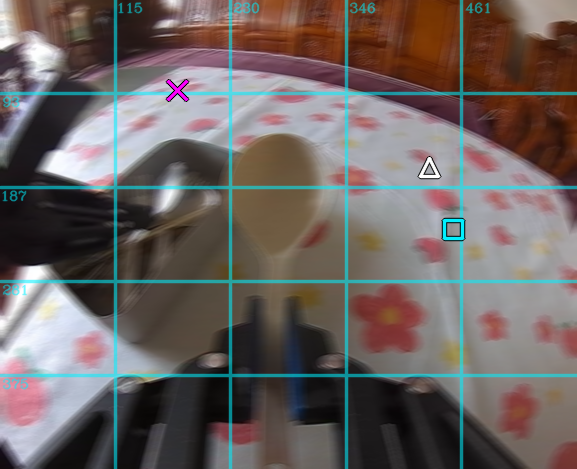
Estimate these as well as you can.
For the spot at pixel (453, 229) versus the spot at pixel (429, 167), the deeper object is the spot at pixel (429, 167).
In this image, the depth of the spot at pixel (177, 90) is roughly 54cm.
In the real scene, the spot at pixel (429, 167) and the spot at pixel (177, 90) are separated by 54cm, point to point.
